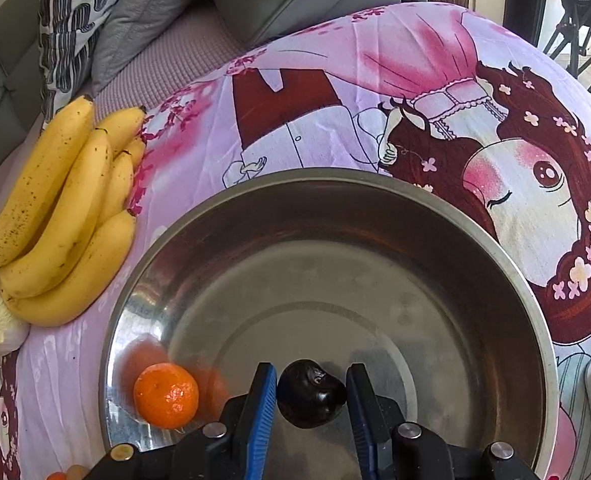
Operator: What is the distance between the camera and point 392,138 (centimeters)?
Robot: 18.6
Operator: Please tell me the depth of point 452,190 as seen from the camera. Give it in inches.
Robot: 6.2
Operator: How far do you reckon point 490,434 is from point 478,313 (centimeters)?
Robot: 6.0
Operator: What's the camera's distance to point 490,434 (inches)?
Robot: 4.0
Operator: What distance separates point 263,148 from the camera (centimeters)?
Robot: 21.9
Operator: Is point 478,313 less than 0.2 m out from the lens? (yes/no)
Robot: yes
